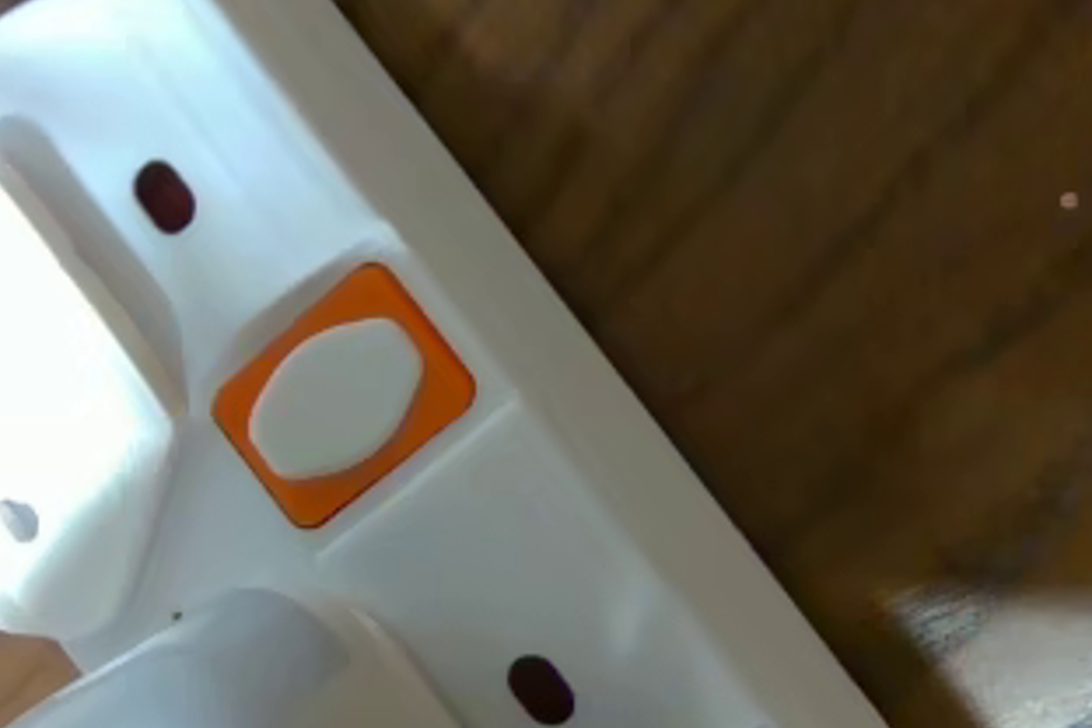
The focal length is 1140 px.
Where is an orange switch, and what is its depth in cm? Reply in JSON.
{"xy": [355, 386], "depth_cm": 10.0}
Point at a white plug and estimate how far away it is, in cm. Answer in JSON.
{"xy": [5, 400], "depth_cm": 11.1}
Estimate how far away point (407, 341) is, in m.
0.099
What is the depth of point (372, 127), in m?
0.105
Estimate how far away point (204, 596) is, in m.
0.112
